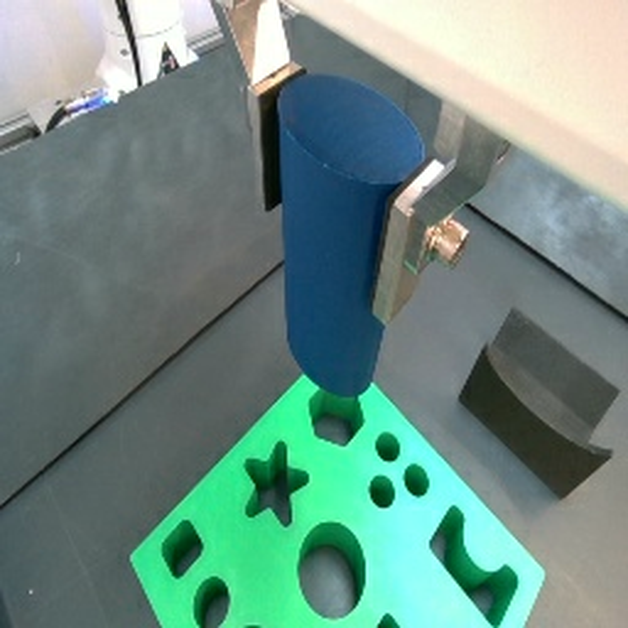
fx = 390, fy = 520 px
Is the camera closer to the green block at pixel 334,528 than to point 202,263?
yep
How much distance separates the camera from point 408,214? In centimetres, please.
11.8 centimetres
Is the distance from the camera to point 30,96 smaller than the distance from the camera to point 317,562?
nope
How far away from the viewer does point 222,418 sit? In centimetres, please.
40.5 centimetres
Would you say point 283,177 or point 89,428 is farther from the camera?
point 89,428
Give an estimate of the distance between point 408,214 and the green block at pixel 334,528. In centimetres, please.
25.4 centimetres
